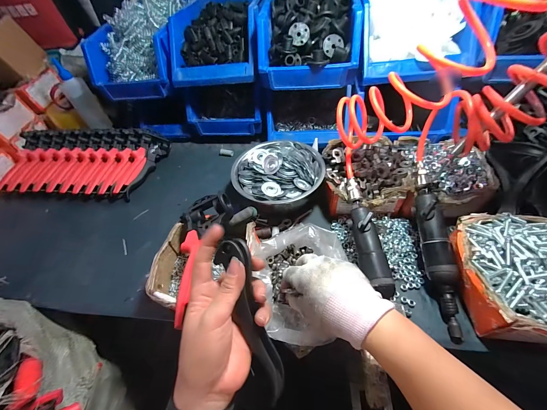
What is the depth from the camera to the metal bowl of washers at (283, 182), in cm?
50.3
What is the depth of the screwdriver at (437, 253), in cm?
36.5
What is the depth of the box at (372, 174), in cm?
48.0
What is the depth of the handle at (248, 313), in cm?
24.7
